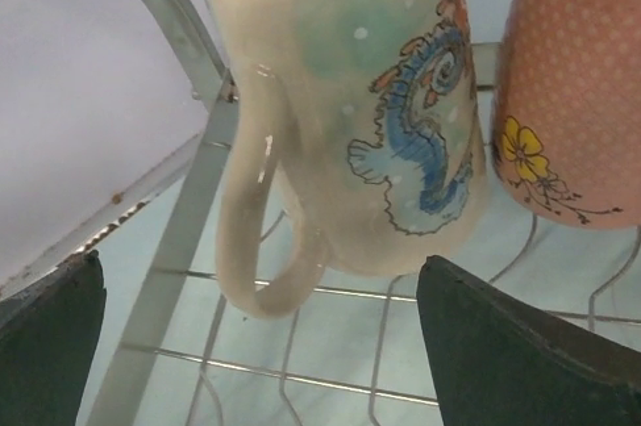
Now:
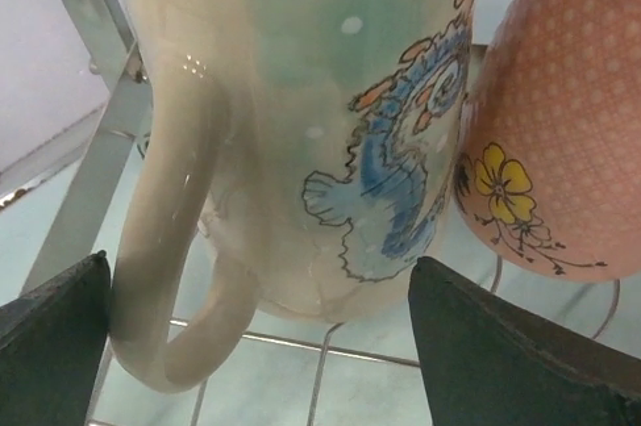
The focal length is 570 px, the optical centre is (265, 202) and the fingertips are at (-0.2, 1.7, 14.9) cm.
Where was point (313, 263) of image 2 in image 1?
[366, 218]
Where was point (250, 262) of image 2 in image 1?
[318, 221]
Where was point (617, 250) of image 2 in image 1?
[626, 195]
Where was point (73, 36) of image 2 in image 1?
[178, 70]
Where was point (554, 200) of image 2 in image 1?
[562, 156]
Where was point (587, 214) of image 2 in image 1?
[590, 165]
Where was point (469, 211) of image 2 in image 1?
[504, 177]
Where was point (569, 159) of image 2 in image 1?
[564, 120]
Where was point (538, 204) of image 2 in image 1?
[551, 161]
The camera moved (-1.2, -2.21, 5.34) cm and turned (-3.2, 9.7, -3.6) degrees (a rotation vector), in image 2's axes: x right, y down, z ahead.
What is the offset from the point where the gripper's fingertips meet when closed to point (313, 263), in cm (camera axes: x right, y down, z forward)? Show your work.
Match in image 1: (366, 218)
Lens distortion: small
Corrected for the turn = (366, 218) rotated by (3.2, -9.7, 3.6) degrees = (268, 189)
Disparity in y = 189 − 263 = -74 px
Pixels from centre = 189 − 202 = -13 px
Depth = (focal length × move down − pixels from centre × move ahead) / disparity = (570 × (-2.21) − (-13) × 5.34) / (-74) = (-1259.7 − (-69.42)) / (-74) = -1190.28 / (-74) = 16.1 cm
Right of the camera = (x − centre x) × depth / focal length = (313 − 265) × 16.1 / 570 = 1.4 cm
Down from the camera = (y − centre y) × depth / focal length = (263 − 202) × 16.1 / 570 = 1.7 cm
Offset = (right, down, depth) − fingertips = (1.4, 1.7, 16.1) − (-0.2, 1.7, 14.9) = (1.6, 0.0, 1.2) cm
Between the fingers? maybe
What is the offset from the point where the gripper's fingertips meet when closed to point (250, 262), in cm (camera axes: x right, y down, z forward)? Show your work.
Match in image 1: (318, 221)
Lens distortion: small
Corrected for the turn = (318, 221) rotated by (3.2, -9.7, 3.6) degrees = (221, 189)
Disparity in y = 189 − 262 = -73 px
Pixels from centre = 189 − 202 = -13 px
Depth = (focal length × move down − pixels from centre × move ahead) / disparity = (570 × (-2.21) − (-13) × 5.34) / (-73) = (-1259.7 − (-69.42)) / (-73) = -1190.28 / (-73) = 16.3 cm
Right of the camera = (x − centre x) × depth / focal length = (250 − 265) × 16.3 / 570 = -0.4 cm
Down from the camera = (y − centre y) × depth / focal length = (262 − 202) × 16.3 / 570 = 1.7 cm
Offset = (right, down, depth) − fingertips = (-0.4, 1.7, 16.3) − (-0.2, 1.7, 14.9) = (-0.2, 0.0, 1.4) cm
Between the fingers? maybe
